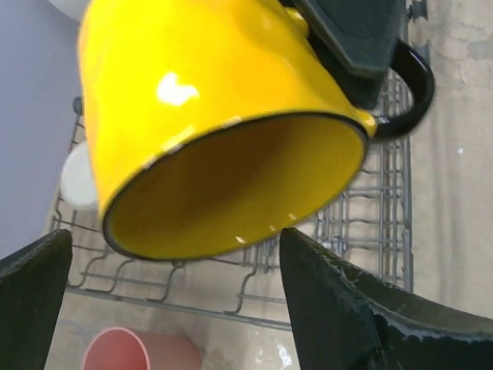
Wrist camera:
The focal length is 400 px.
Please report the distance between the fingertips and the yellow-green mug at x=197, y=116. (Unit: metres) 0.067 m
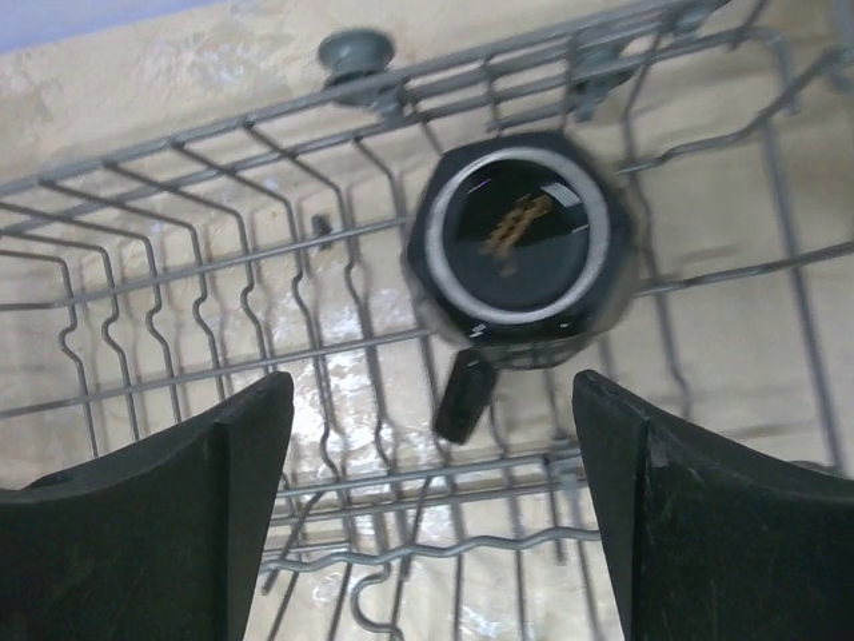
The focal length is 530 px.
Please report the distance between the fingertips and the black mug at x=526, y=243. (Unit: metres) 0.047 m
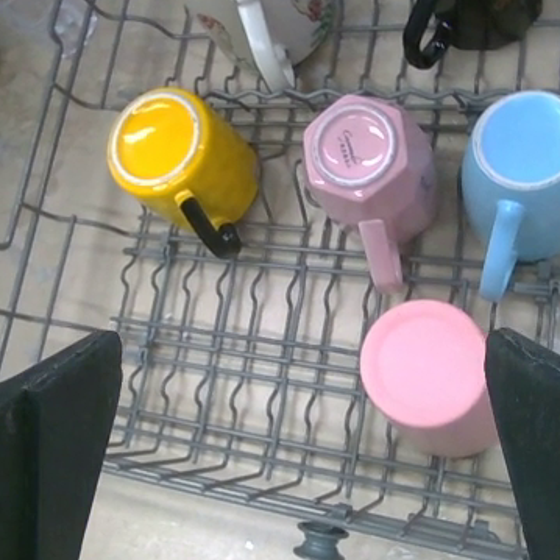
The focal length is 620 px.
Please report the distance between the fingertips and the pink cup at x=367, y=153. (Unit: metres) 0.212 m
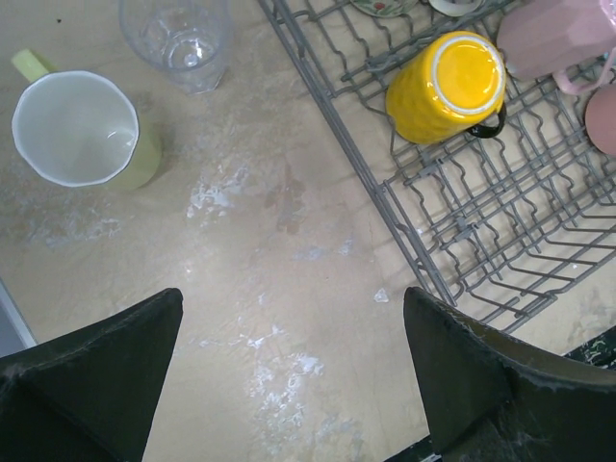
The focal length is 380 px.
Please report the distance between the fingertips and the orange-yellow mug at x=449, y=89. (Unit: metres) 0.267 m
